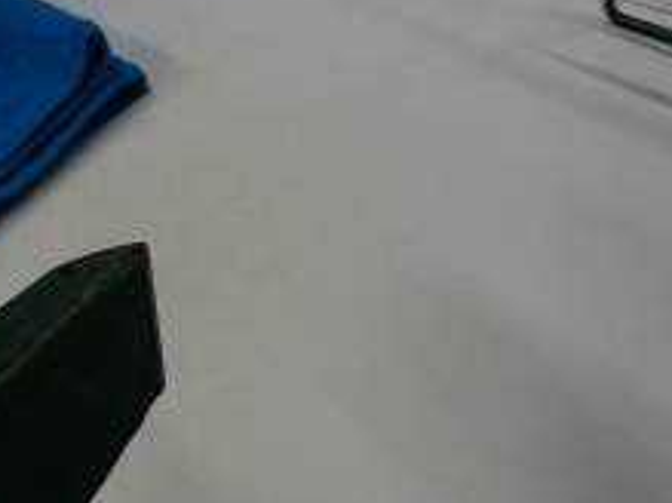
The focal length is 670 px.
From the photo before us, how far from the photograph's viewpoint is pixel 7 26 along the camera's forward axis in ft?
0.95

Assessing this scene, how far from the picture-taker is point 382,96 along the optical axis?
229 millimetres

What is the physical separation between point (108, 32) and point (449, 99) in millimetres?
165

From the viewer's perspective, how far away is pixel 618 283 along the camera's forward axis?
164 millimetres

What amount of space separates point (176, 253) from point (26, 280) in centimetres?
5.0

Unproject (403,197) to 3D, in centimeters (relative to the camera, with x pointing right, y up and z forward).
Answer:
(2.1, 1.6, 20.0)

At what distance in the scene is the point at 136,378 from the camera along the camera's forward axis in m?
0.09

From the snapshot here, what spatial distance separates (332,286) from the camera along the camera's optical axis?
18.8 centimetres

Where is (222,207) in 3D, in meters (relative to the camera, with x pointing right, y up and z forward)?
(-0.035, 0.014, 0.218)

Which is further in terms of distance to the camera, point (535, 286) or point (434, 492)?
point (535, 286)

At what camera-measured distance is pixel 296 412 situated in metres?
0.17

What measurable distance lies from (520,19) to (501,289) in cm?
11.5

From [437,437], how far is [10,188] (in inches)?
6.79

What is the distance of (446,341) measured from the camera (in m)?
0.17

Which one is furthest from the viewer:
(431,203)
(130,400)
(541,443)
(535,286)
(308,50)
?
(308,50)

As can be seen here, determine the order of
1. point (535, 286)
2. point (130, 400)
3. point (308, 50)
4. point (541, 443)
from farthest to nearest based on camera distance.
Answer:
point (308, 50), point (535, 286), point (541, 443), point (130, 400)

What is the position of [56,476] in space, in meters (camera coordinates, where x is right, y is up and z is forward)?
(-0.028, -0.023, 0.073)

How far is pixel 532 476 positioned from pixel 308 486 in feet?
0.17

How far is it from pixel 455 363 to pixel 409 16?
14.8cm

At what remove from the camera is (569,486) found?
14.0 centimetres

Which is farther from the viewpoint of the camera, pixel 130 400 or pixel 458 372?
pixel 458 372

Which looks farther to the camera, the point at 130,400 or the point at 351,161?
the point at 351,161

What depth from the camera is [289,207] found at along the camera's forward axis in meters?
0.21
